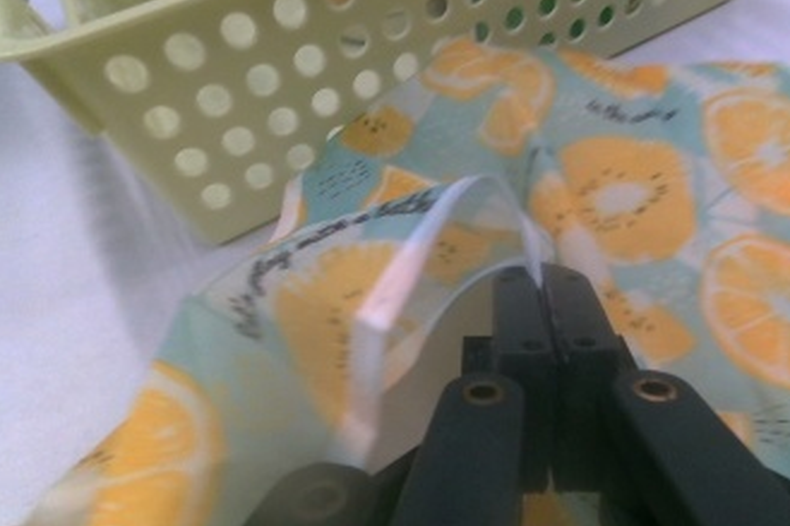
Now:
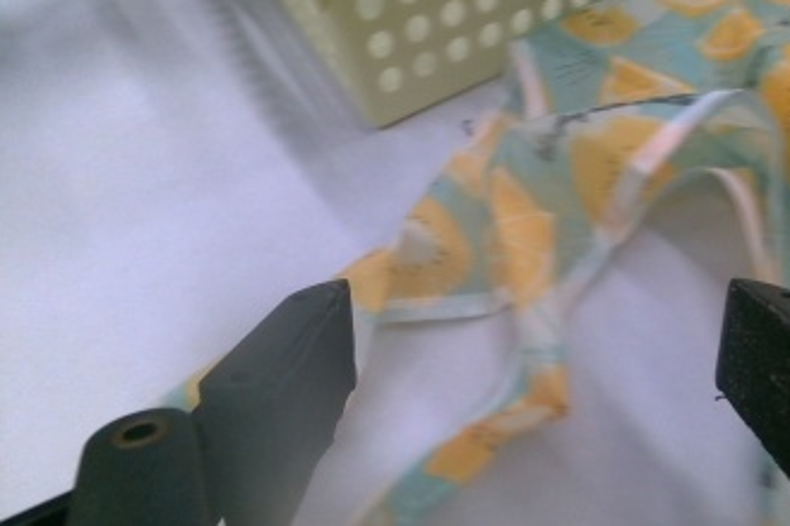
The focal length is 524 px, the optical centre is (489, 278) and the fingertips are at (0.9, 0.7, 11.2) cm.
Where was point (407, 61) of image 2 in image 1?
[233, 175]
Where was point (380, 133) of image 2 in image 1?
[218, 250]
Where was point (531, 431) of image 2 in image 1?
out of view
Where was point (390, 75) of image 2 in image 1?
[214, 192]
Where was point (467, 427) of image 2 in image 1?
out of view
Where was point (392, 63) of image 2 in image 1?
[214, 179]
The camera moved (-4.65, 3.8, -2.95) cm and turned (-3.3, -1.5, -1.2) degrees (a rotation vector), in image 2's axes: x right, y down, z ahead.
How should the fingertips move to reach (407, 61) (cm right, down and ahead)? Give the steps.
In image 1: (233, 175)
Lens distortion: small
Corrected for the turn = (233, 175) rotated by (3.3, 1.5, 1.2) degrees = (249, 140)
Disparity in x = 249 - 407 = -158 px
Pixels from centre = 249 - 489 = -240 px
Depth = (focal length * move right - pixels from centre * move ahead) / disparity = (524 * (-4.65) - (-240) * (-2.95)) / (-158) = (-2436.6 - 708) / (-158) = -3144.6 / (-158) = 19.9 cm
Right of the camera = (x - centre x) * depth / focal length = (407 - 489) * 19.9 / 524 = -3.1 cm
Down from the camera = (y - centre y) * depth / focal length = (61 - 278) * 19.9 / 524 = -8.2 cm
From the fingertips = (right, down, depth) - fingertips = (-3.1, -8.2, 19.9) - (0.9, 0.7, 11.2) = (-4.0, -8.9, 8.7) cm
Would closing now pinch that exact spot? no
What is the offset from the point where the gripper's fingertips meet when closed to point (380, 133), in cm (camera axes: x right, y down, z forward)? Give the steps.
In image 1: (218, 250)
Lens distortion: small
Corrected for the turn = (218, 250) rotated by (3.3, 1.5, 1.2) degrees = (235, 215)
Disparity in x = 235 - 380 = -145 px
Pixels from centre = 235 - 489 = -254 px
Depth = (focal length * move right - pixels from centre * move ahead) / disparity = (524 * (-4.65) - (-254) * (-2.95)) / (-145) = (-2436.6 - 749.3) / (-145) = -3185.9 / (-145) = 22.0 cm
Right of the camera = (x - centre x) * depth / focal length = (380 - 489) * 22.0 / 524 = -4.6 cm
Down from the camera = (y - centre y) * depth / focal length = (133 - 278) * 22.0 / 524 = -6.1 cm
From the fingertips = (right, down, depth) - fingertips = (-4.6, -6.1, 22.0) - (0.9, 0.7, 11.2) = (-5.5, -6.8, 10.8) cm
Would closing now pinch that exact spot? no
